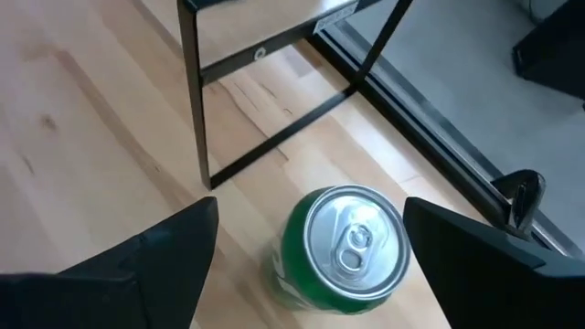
As far as I can tell, the point at <362, 112> is 33.0 cm from the camera.
The vector from the point at <443, 85> to the point at <410, 163> has a length of 156.4 cm.
Along the camera's viewing axis, the point at <442, 55> is 174.2 cm out.
Between the point at <443, 85> and the point at <126, 88>, the nearer to the camera turns out to be the point at <126, 88>.
